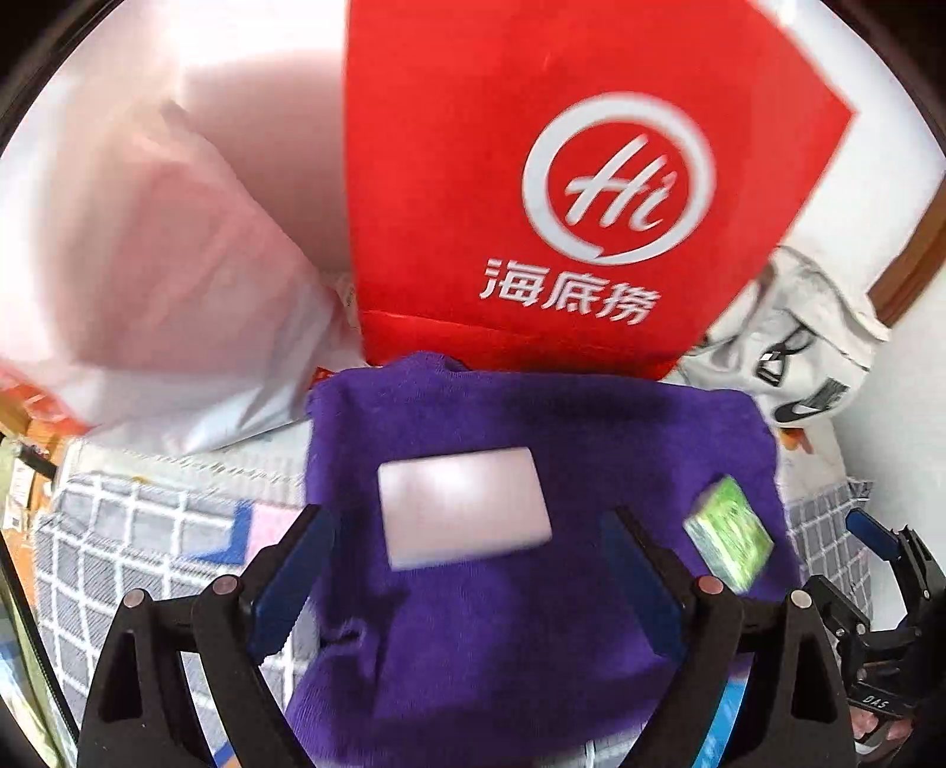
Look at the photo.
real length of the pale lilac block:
7.9 centimetres
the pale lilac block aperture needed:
5.3 centimetres
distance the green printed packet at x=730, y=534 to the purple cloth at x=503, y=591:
16.5 centimetres
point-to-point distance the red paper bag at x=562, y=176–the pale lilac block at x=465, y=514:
15.4 centimetres
